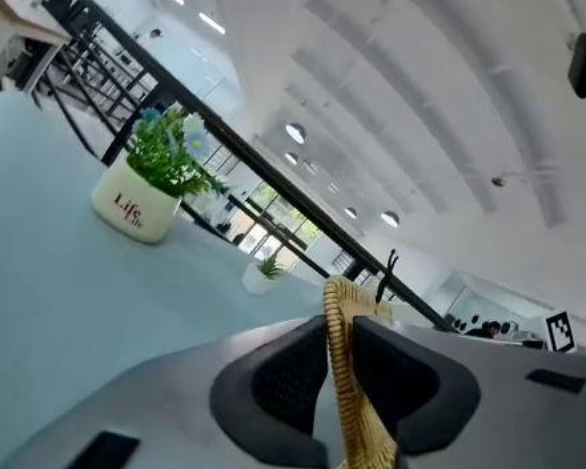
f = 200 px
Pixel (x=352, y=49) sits 2.55 m from the camera.
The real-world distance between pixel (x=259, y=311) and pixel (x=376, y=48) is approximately 3.80 m.
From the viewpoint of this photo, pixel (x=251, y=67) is 3.23 m away.
